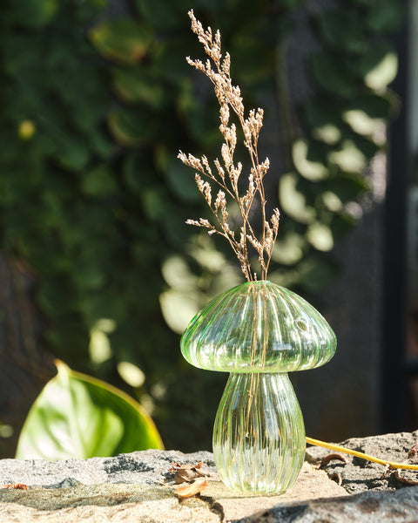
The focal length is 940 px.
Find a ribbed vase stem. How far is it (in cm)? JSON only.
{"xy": [259, 433], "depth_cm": 61.6}
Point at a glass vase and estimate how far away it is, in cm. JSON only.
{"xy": [259, 380], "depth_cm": 62.7}
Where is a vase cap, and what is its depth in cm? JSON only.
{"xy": [259, 332], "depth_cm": 59.9}
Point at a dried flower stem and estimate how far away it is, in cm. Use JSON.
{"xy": [228, 162], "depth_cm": 59.5}
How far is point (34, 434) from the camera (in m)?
0.840
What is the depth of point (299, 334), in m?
0.601
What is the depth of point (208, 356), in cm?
60.4
